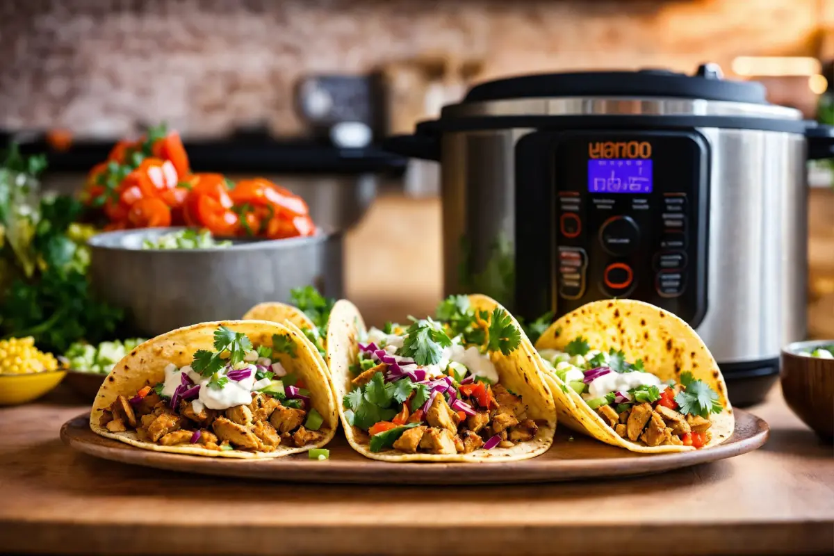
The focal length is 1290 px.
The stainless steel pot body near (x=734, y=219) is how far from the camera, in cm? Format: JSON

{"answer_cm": 95.5}

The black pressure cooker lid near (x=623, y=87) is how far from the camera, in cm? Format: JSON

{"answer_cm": 94.1}

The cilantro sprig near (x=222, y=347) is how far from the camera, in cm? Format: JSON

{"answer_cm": 82.2}

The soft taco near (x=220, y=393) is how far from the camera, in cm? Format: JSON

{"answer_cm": 81.4}

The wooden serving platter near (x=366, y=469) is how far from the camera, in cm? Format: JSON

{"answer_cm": 76.5}

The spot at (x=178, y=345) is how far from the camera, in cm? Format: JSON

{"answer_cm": 85.5}

